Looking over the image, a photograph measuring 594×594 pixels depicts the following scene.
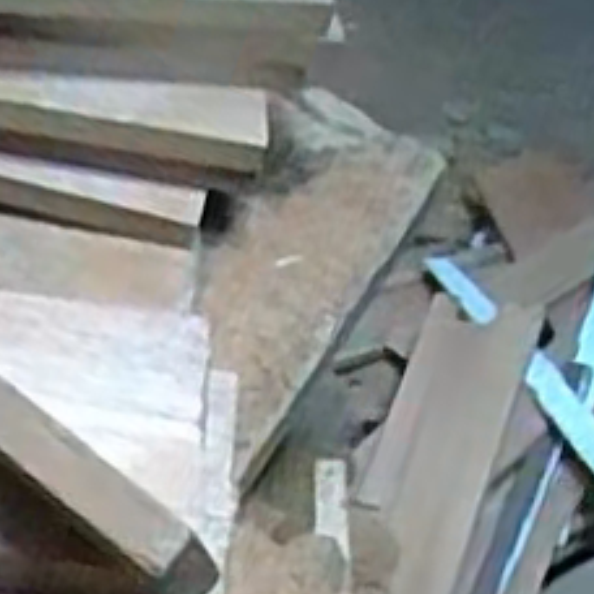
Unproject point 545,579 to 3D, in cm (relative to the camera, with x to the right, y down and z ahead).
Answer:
(21.4, 24.4, 129.7)

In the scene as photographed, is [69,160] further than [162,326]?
Yes

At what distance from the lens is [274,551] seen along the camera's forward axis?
737 mm

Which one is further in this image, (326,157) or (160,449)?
(326,157)

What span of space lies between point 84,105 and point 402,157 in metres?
0.226

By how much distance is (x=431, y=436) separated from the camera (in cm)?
147.9

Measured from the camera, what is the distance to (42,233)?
0.782 metres

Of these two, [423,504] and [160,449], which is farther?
[423,504]

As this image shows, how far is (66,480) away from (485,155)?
1.620m

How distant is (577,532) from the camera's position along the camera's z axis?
128.6 cm

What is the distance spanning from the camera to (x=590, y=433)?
1301mm

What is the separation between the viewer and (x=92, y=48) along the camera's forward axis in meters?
0.756

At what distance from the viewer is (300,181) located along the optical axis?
0.889 metres

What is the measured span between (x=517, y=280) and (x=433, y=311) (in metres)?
0.141

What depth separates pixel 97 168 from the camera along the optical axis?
78.9 centimetres

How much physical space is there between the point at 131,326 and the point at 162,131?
27.6 centimetres

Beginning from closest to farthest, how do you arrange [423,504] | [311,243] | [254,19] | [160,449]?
[160,449] < [254,19] < [311,243] < [423,504]

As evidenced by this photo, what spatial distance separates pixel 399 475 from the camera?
1487 mm

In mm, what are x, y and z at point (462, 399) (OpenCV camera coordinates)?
(162, 101, 1469)

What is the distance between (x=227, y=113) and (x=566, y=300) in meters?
0.848

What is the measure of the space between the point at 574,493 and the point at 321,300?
1.836 feet

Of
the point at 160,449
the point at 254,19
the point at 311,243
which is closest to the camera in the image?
the point at 160,449

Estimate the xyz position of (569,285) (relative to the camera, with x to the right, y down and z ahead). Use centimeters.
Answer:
(28.5, -1.3, 157.9)
